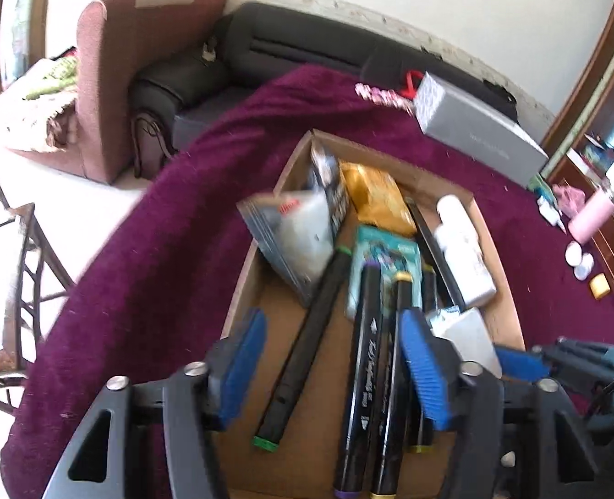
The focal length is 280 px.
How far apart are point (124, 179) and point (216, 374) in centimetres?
143.7

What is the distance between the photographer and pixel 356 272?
18.3 cm

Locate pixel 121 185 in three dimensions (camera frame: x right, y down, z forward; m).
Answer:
(-0.909, -0.300, 1.120)

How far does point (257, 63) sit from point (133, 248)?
4.513 ft

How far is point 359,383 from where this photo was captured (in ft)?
0.428

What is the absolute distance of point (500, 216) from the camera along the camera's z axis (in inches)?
13.55

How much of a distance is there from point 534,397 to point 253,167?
262 millimetres

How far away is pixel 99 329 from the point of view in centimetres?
12.1

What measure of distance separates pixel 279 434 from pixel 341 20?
1.761 m

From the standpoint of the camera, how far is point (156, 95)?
89.7 cm

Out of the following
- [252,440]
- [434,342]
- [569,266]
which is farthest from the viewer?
[569,266]

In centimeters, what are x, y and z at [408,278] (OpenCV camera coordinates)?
(6.7, 2.0, 17.9)

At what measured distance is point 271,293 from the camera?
179 millimetres

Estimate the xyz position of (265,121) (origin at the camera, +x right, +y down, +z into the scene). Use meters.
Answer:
(-0.051, -0.147, 0.299)

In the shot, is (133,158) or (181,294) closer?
(181,294)

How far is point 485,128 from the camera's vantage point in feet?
1.337

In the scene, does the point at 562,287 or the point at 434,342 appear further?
the point at 562,287

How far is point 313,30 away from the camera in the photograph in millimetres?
1116

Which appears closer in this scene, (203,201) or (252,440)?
(252,440)

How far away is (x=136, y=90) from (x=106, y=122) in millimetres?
181

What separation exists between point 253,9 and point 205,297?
63.46 inches

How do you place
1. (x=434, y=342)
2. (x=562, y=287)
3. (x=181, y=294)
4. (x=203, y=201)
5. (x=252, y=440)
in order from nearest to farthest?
(x=434, y=342) → (x=252, y=440) → (x=181, y=294) → (x=203, y=201) → (x=562, y=287)

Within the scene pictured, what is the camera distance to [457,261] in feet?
0.694
